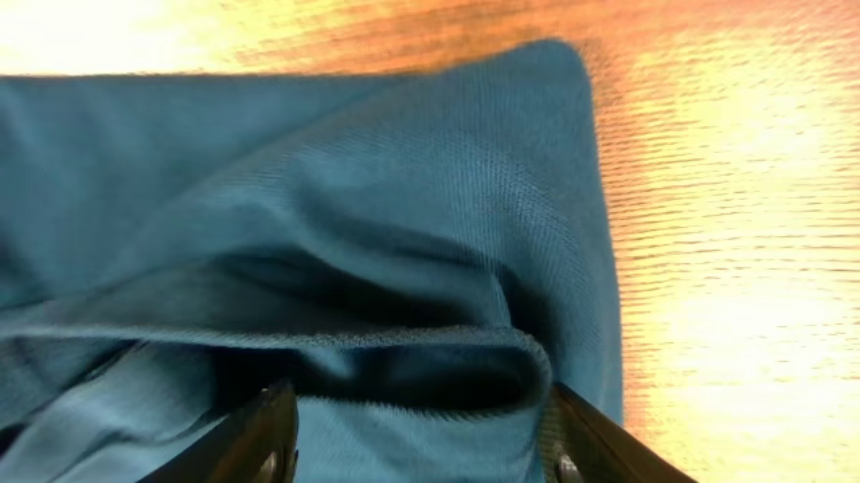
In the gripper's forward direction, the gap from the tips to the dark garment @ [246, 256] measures 2.6 inches.
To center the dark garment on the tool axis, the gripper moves 2.5 inches to the left and 0.1 inches up.
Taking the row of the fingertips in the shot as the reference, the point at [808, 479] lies below it.
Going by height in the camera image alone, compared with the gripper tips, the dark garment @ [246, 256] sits higher.
